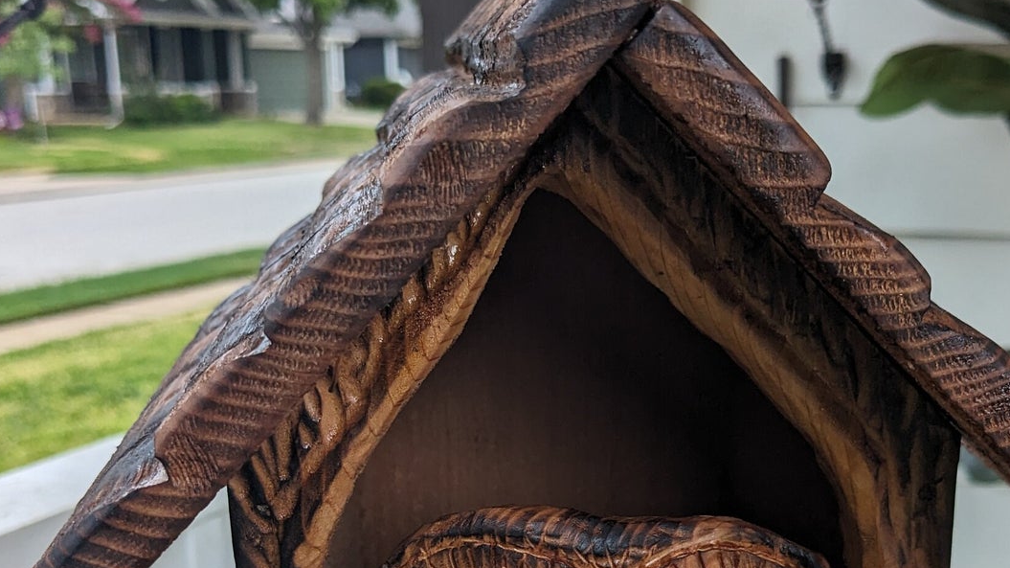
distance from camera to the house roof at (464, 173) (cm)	34.9
